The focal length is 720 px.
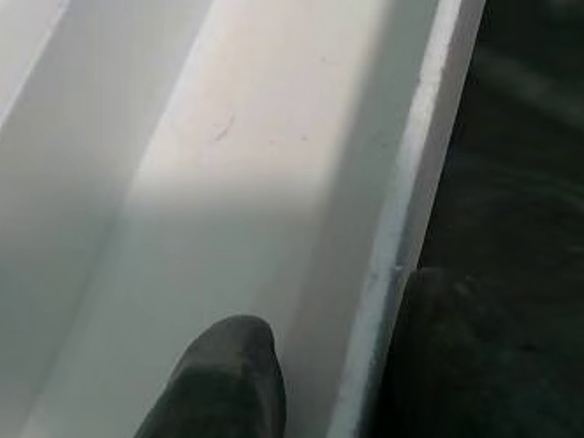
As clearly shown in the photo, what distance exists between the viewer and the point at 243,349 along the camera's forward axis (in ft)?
0.254

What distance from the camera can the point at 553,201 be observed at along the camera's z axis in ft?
0.370

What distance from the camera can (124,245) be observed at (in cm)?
14.9

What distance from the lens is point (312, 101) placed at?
0.478 ft

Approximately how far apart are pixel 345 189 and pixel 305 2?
0.175ft

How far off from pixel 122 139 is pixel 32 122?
2.4cm

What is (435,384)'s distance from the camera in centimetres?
7.4

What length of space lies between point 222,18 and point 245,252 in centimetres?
6.6

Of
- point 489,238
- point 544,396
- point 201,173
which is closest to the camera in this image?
point 544,396

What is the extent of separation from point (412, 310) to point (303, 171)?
0.058 m

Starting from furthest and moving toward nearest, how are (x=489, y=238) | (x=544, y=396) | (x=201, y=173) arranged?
(x=201, y=173)
(x=489, y=238)
(x=544, y=396)

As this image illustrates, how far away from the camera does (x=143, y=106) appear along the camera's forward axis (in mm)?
161

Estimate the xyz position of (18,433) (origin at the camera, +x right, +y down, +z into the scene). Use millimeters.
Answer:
(-49, 39, 125)

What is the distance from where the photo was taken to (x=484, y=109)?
0.124m

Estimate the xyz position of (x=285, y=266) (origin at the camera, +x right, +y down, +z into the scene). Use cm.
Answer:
(-0.1, 0.9, 12.6)

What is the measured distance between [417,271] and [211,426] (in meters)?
0.037

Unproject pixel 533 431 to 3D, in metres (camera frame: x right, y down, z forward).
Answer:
(0.021, 0.019, 0.063)

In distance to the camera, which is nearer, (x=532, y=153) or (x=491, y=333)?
(x=491, y=333)

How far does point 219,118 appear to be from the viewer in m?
0.155

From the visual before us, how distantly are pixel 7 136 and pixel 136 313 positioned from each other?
0.134 feet

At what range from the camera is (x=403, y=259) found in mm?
92

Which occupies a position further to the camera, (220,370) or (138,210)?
(138,210)

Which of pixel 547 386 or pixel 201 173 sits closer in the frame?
pixel 547 386
